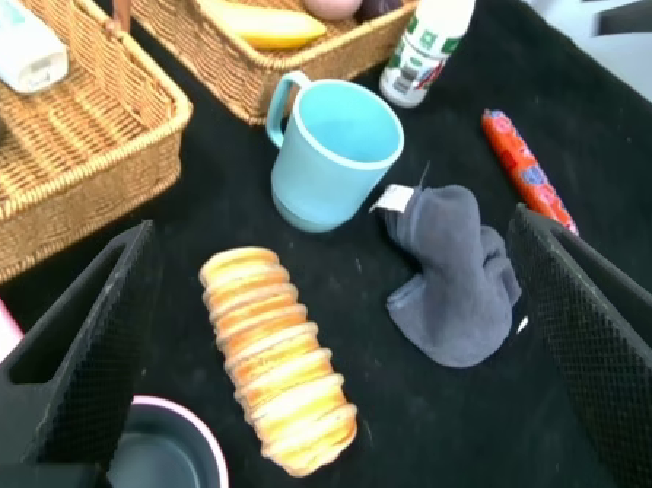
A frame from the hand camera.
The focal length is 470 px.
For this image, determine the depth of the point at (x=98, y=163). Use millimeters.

Looks like 269 millimeters.

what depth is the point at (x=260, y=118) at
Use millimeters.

About 418 millimeters from the camera.

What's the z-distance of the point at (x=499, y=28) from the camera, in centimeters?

It's roughly 65.6 centimeters from the lens.

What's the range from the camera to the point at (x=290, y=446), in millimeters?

I'd say 260 millimeters.

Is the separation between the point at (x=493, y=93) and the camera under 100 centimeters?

Yes.

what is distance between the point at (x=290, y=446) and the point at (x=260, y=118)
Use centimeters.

Best guess: 27.7 centimeters.

